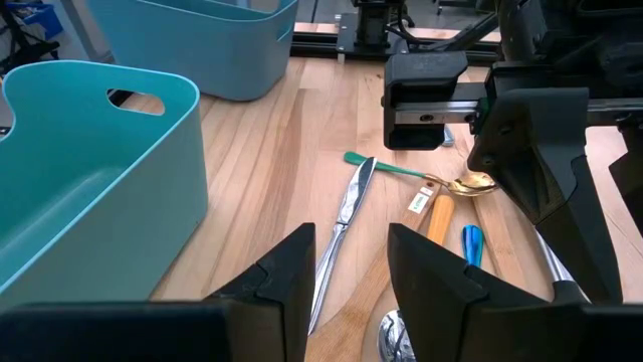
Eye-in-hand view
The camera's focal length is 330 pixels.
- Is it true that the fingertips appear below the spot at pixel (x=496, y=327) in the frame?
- No.
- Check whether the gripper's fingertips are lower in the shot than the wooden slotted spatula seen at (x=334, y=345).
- No.
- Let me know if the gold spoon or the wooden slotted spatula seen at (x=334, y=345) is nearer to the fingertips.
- The wooden slotted spatula.
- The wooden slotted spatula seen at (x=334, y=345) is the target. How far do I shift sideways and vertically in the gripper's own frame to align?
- Left 0.4 cm, down 12.3 cm.
